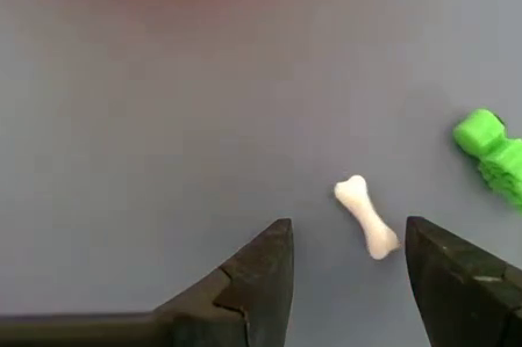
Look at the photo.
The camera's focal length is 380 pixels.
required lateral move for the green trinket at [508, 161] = right
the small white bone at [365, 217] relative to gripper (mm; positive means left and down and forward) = (-5, -6, +2)
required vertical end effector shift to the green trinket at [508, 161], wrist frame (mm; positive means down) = -23
